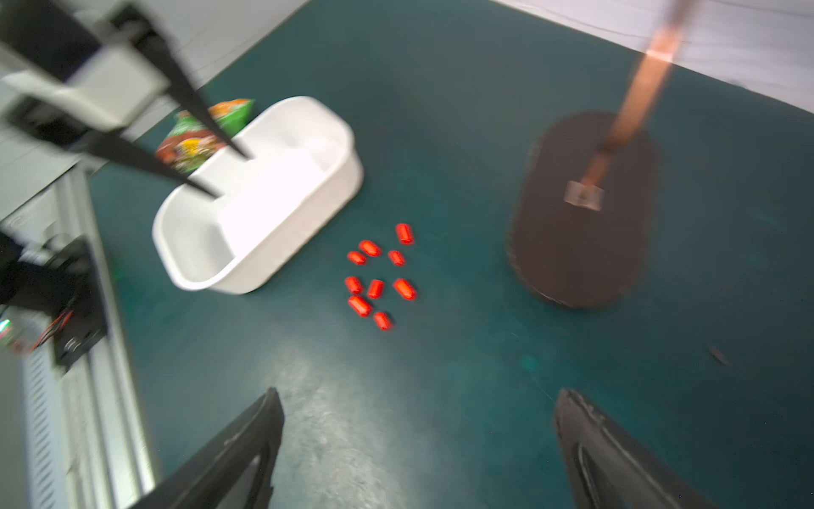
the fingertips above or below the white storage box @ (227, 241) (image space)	Below.
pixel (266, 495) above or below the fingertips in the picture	Below.
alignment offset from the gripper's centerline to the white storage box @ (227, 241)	Left: 27cm, down: 9cm.
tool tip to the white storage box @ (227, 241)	42cm.
